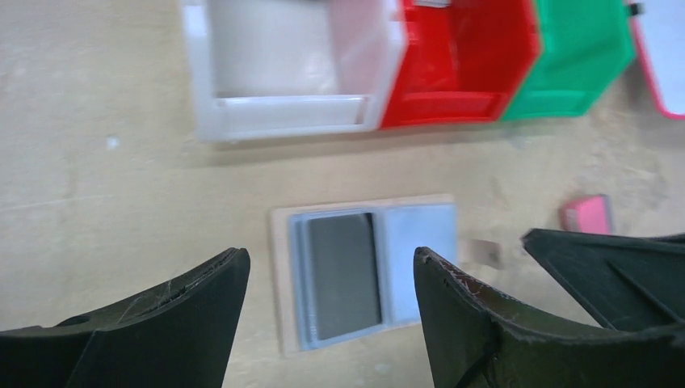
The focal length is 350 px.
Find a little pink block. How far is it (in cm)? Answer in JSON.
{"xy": [587, 214], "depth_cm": 35.8}
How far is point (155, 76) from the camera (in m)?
0.221
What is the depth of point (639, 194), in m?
0.431
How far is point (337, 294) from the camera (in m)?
0.254
